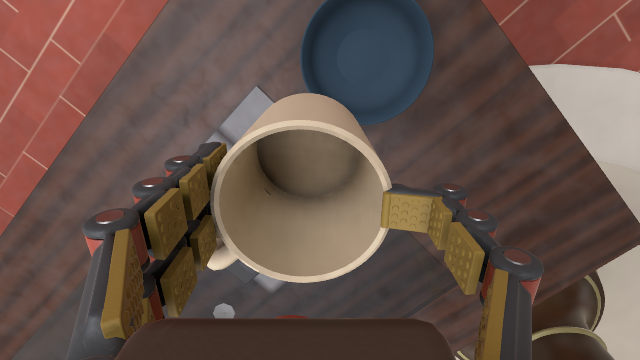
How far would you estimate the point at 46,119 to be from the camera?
3.124ft

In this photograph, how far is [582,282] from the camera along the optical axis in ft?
2.900

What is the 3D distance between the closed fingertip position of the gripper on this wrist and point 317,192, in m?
0.079

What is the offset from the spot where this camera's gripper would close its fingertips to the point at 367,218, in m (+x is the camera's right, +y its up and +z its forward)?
(0.030, -0.015, 0.010)

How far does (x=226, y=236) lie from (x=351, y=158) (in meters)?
0.113

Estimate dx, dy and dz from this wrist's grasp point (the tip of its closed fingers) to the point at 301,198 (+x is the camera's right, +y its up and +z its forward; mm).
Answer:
(-11, -8, 77)

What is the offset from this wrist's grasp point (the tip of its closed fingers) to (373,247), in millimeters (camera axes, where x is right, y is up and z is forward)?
(30, -28, -9)

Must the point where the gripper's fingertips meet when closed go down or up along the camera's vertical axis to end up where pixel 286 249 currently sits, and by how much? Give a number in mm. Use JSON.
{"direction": "down", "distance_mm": 34}

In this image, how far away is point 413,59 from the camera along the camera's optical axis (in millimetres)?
388

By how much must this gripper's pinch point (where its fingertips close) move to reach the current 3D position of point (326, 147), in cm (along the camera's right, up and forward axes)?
(0.8, 2.9, 6.5)

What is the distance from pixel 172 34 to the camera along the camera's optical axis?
1.311ft

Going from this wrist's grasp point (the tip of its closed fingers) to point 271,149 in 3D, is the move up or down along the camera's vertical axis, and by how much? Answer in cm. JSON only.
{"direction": "up", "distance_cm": 2.8}

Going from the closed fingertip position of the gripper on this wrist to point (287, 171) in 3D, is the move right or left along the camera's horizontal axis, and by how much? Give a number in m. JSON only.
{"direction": "left", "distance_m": 0.021}

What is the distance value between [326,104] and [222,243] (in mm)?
107

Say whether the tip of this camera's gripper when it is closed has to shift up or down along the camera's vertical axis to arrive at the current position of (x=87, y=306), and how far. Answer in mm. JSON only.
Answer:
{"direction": "down", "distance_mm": 22}

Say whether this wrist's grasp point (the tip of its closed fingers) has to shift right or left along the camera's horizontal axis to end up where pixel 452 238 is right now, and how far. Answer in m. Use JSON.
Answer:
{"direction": "right", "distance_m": 0.052}

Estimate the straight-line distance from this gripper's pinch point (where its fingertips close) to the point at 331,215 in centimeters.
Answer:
5.3

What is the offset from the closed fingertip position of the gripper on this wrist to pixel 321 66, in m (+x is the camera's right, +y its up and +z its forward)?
(0.005, 0.145, 0.229)

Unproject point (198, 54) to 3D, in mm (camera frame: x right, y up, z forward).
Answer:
(-153, 158, 408)

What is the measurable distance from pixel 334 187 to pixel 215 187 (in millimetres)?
115
